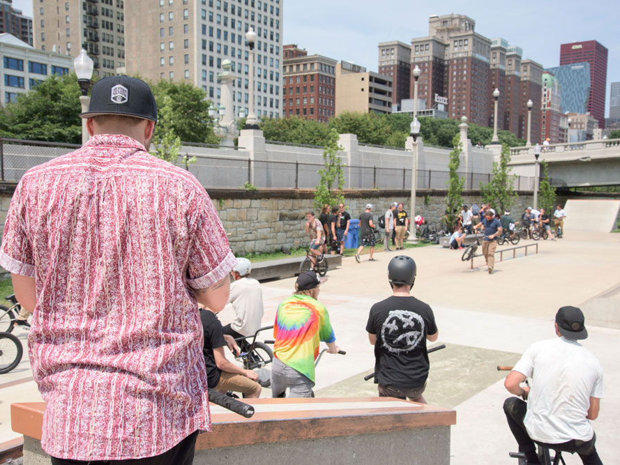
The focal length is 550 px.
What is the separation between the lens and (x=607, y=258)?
2120 centimetres

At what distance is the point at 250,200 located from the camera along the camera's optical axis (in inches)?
752

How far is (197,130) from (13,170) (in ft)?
176

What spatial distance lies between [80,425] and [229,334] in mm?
5154

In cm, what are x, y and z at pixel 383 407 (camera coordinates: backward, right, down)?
(-361, 48, 114)

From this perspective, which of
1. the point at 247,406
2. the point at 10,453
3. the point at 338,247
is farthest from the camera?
the point at 338,247

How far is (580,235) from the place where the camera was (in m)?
35.6

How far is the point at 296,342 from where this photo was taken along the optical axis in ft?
15.7

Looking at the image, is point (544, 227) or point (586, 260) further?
point (544, 227)

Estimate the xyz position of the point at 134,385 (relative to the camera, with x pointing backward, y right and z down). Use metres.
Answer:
(-1.51, -0.48, 0.42)

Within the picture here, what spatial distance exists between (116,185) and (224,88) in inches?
1460

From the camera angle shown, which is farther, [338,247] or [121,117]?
[338,247]

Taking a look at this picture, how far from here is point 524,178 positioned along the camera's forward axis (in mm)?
43336

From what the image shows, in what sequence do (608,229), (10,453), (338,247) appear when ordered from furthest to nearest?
(608,229)
(338,247)
(10,453)

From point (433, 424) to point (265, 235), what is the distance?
16.3 m

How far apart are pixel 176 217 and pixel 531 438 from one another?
10.8 feet

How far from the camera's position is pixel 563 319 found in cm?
379

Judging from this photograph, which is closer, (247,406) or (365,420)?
(247,406)

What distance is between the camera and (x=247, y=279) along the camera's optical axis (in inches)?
253

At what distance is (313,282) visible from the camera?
5.07 m

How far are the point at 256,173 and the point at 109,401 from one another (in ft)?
62.1

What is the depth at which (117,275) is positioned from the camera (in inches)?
62.2

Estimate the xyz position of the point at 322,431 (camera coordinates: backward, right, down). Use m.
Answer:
(-3.01, 0.07, 1.09)
